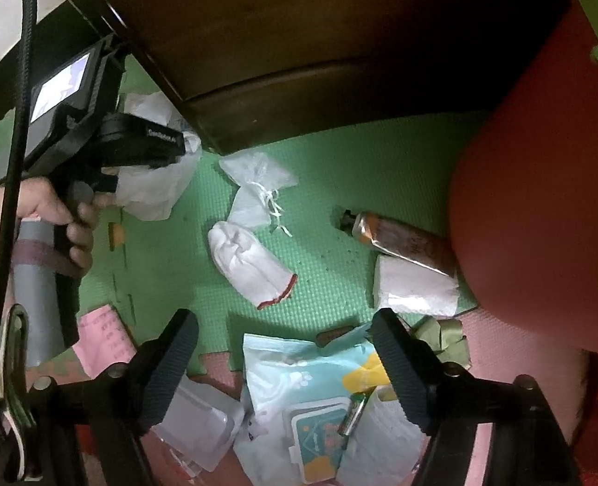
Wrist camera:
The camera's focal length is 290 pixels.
lens-to-pink paper at [104, 338] distance - 8.8 in
lens-to-white glove at [248, 259] distance - 8.5 in
lens-to-dark wooden cabinet at [308, 18] distance - 4.8 in
lens-to-folded white tissue at [415, 287] distance - 8.5 in
lens-to-light blue wipes packet at [308, 412] distance - 7.8 in
lens-to-white drawstring pouch at [257, 185] distance - 9.5 in
camera-to-olive wrapper at [443, 338] distance - 8.6 in
